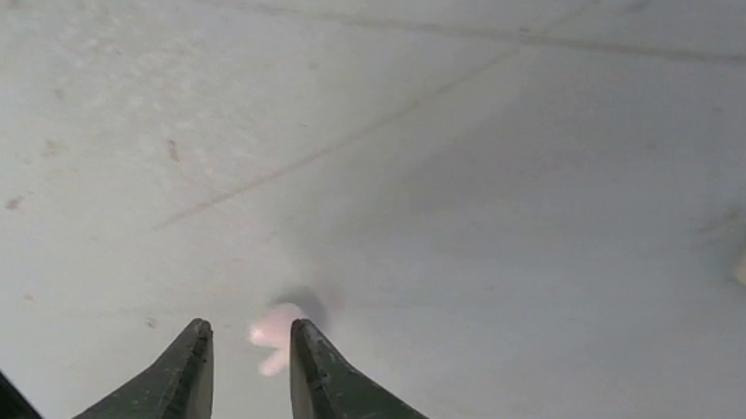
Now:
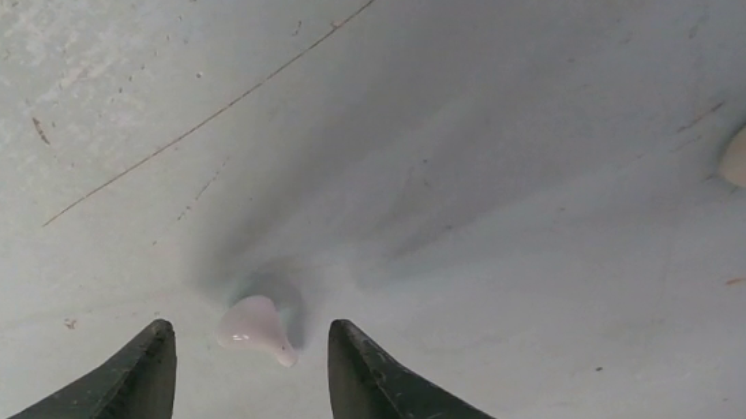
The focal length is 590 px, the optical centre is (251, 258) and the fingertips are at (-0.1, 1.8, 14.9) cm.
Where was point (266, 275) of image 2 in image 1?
[320, 303]
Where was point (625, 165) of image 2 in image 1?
[648, 256]
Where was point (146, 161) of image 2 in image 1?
[248, 188]
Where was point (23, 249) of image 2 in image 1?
[132, 247]
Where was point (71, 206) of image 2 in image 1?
[180, 217]
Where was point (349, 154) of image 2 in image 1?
[408, 207]
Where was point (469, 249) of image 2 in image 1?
[500, 309]
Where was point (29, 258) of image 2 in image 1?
[134, 256]
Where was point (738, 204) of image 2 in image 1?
out of view
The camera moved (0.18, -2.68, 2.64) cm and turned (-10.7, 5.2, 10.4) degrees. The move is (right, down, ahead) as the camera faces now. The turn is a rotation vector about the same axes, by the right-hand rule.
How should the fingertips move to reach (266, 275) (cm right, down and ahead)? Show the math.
In image 1: (320, 303)
Lens distortion: small
Without the rotation = (320, 303) rotated by (10.7, -5.2, -10.4) degrees = (263, 185)
Disparity in y = 185 - 275 = -90 px
Pixels from centre = 185 - 258 = -73 px
Depth = (focal length * move down - pixels from centre * move ahead) / disparity = (590 * (-2.68) - (-73) * 2.64) / (-90) = (-1581.2 - (-192.72)) / (-90) = -1388.48 / (-90) = 15.4 cm
Right of the camera = (x - centre x) * depth / focal length = (266 - 251) * 15.4 / 590 = 0.4 cm
Down from the camera = (y - centre y) * depth / focal length = (275 - 258) * 15.4 / 590 = 0.4 cm
Offset = (right, down, depth) - fingertips = (0.4, 0.4, 15.4) - (-0.1, 1.8, 14.9) = (0.5, -1.4, 0.5) cm
Between the fingers? maybe
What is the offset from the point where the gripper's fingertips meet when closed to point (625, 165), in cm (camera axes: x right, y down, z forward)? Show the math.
In image 1: (648, 256)
Lens distortion: small
Without the rotation = (648, 256) rotated by (10.7, -5.2, -10.4) degrees = (568, 82)
Disparity in y = 82 - 165 = -83 px
Pixels from centre = 82 - 258 = -176 px
Depth = (focal length * move down - pixels from centre * move ahead) / disparity = (590 * (-2.68) - (-176) * 2.64) / (-83) = (-1581.2 - (-464.64)) / (-83) = -1116.56 / (-83) = 13.5 cm
Right of the camera ~ 8.7 cm
Down from the camera ~ -2.2 cm
Offset = (right, down, depth) - fingertips = (8.7, -2.2, 13.5) - (-0.1, 1.8, 14.9) = (8.8, -4.0, -1.4) cm
Between the fingers? no
